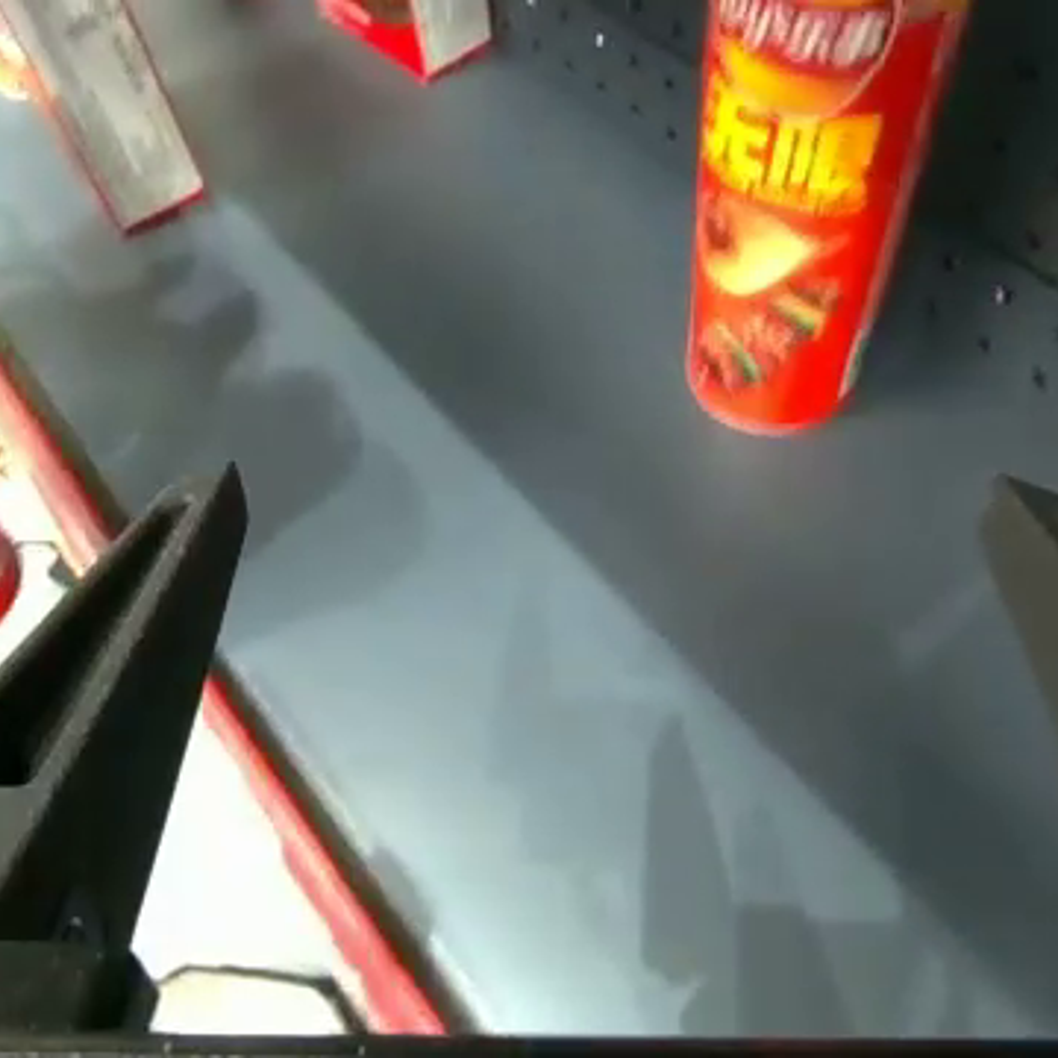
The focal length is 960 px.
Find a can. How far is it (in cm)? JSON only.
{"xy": [827, 69], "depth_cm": 23.8}
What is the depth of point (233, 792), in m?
0.330
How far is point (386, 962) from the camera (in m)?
0.285
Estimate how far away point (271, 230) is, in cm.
44.7
